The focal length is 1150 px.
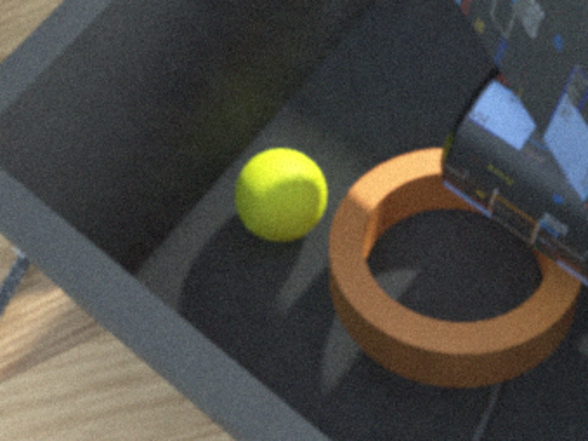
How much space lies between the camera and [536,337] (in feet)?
1.434

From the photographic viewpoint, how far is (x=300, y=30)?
19.79 inches

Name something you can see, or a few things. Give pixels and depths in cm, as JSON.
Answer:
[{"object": "bolt", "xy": [4, 292], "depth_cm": 51.6}, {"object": "ball", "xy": [280, 195], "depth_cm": 48.2}]

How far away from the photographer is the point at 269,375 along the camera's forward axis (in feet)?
1.628

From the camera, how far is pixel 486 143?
42.0cm

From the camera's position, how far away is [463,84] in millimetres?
531

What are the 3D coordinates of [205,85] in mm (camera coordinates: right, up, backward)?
(-36, 54, -463)

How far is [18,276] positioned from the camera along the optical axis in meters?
0.520

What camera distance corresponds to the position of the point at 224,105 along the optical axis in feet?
1.600

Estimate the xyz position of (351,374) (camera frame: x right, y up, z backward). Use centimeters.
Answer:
(2.4, -6.4, -49.2)

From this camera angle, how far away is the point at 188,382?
1.073 ft
